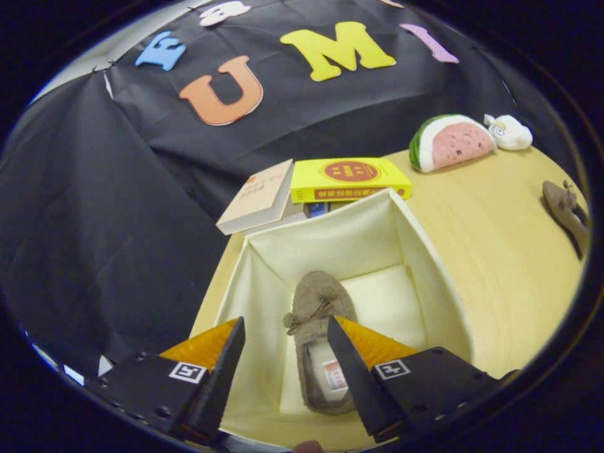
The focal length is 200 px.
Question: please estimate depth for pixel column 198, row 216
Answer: Roughly 84.4 centimeters from the viewpoint.

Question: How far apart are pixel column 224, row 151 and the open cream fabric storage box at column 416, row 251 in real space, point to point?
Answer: It's about 78.6 centimeters.

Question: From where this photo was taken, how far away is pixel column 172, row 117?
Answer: Roughly 60.4 centimeters from the viewpoint.

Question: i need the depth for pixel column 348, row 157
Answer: It's 73.0 centimeters away.

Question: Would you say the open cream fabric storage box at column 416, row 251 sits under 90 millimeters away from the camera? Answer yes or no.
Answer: no

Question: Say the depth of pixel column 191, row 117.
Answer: I'd estimate 62.1 centimeters.

